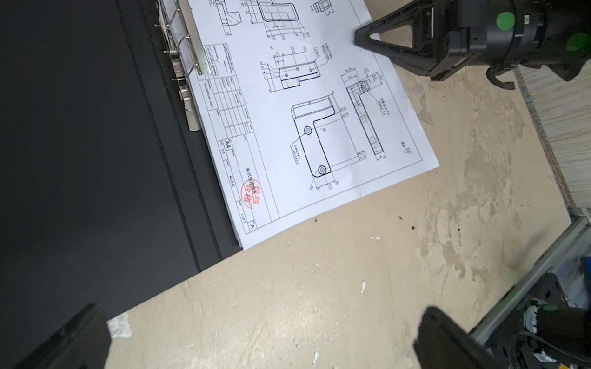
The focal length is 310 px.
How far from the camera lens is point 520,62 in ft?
0.998

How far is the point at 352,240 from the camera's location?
1.108 feet

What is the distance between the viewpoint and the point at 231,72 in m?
0.279

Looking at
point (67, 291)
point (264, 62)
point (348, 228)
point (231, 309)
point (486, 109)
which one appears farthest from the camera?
point (486, 109)

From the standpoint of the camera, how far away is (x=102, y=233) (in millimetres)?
210

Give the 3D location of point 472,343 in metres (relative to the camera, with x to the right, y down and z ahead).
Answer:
(0.042, 0.035, 0.083)

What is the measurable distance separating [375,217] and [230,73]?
8.39 inches

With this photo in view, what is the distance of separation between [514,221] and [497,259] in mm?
82

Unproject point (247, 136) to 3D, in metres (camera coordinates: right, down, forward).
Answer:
(-0.046, -0.042, 0.282)

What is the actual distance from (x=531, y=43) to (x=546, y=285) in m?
0.378

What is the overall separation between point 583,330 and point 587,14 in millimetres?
334

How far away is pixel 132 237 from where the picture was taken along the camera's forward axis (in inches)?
8.68

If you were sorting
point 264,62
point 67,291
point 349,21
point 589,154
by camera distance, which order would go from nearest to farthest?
point 67,291 < point 264,62 < point 349,21 < point 589,154

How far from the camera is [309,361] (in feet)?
0.958

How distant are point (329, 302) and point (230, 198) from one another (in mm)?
135

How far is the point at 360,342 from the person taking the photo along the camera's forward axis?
32.4 centimetres

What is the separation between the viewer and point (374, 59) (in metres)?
0.397

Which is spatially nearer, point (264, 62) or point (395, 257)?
point (264, 62)

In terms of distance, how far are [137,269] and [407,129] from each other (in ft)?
1.126

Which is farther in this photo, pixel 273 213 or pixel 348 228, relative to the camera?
pixel 348 228

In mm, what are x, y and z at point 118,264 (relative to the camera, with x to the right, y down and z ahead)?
(-124, 51, 214)

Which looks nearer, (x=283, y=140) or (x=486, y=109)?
(x=283, y=140)

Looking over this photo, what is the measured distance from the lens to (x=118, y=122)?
0.223 m
